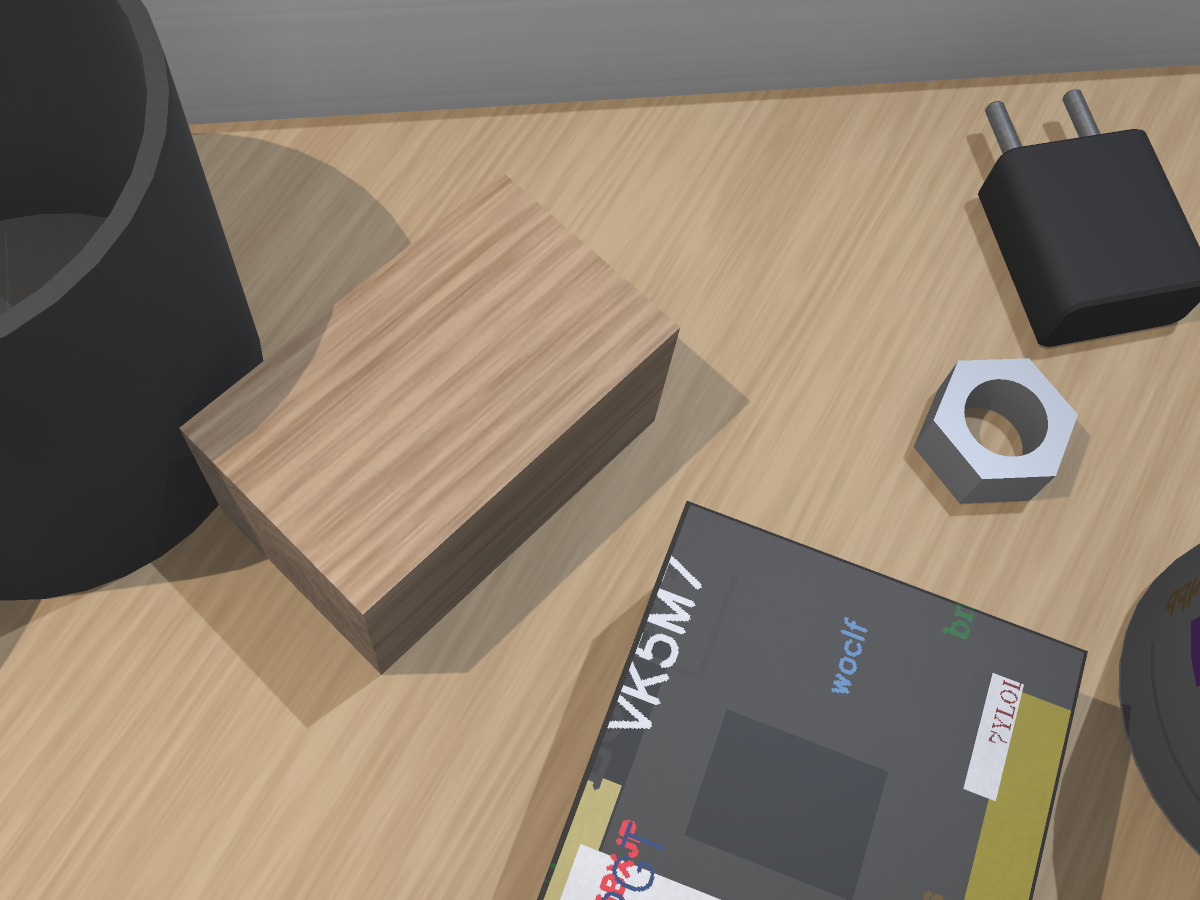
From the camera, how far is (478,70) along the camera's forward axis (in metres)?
0.287

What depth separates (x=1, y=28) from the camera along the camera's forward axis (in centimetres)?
22.3

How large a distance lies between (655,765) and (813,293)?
0.126m

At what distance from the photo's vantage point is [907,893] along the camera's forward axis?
0.192 meters

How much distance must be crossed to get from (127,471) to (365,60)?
0.108 m

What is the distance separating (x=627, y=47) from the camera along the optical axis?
28.6 cm

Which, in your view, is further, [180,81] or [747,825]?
[180,81]

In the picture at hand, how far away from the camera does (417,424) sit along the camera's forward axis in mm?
223

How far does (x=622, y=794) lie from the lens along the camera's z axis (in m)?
0.194

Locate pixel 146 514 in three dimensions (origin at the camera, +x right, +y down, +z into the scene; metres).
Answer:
(-0.080, 0.011, 0.235)

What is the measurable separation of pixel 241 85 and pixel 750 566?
0.155 meters

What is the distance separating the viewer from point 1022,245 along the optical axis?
0.280 m

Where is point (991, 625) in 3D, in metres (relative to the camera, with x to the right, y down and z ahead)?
(0.062, 0.028, 0.209)

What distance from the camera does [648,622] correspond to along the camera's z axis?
0.671 ft

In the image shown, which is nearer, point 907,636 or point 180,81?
point 907,636

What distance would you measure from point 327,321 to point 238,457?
29 mm

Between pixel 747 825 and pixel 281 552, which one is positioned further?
pixel 281 552

